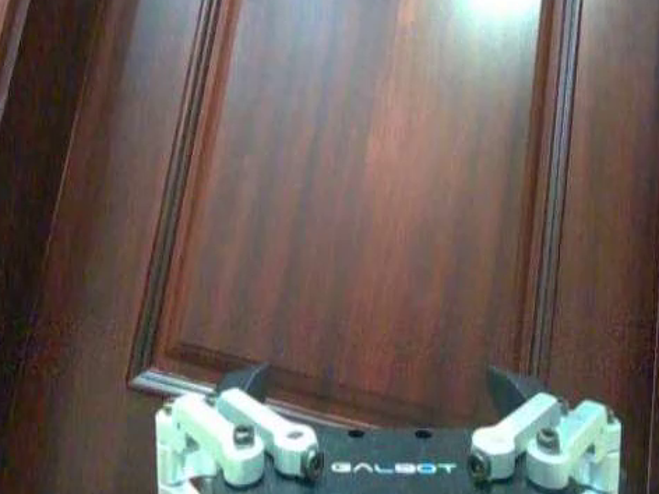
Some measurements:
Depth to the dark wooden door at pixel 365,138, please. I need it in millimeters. 512 mm
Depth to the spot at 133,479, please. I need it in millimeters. 474 mm
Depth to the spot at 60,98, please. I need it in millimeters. 478 mm
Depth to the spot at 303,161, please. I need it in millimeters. 511 mm
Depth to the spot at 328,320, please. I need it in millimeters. 492 mm
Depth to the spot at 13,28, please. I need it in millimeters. 422 mm
